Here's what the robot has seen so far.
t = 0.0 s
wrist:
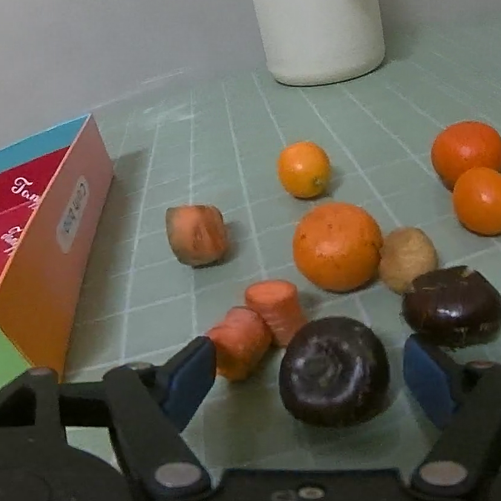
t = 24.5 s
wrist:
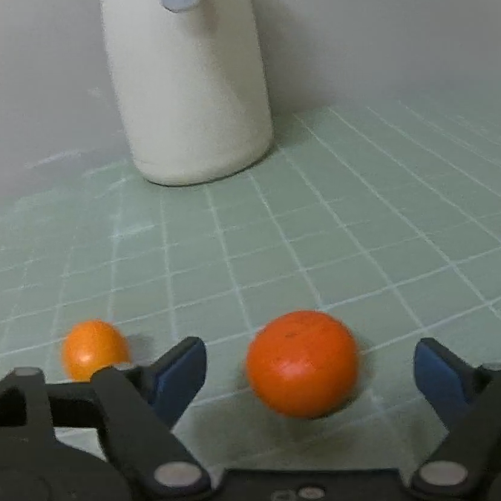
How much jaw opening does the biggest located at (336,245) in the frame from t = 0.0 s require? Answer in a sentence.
Measured across, the biggest located at (336,245) in the frame from t = 0.0 s comes to 1.5 inches.
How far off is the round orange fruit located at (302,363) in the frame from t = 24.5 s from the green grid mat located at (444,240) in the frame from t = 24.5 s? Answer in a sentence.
Taking depth into account, the green grid mat located at (444,240) in the frame from t = 24.5 s and the round orange fruit located at (302,363) in the frame from t = 24.5 s are 5.4 inches apart.
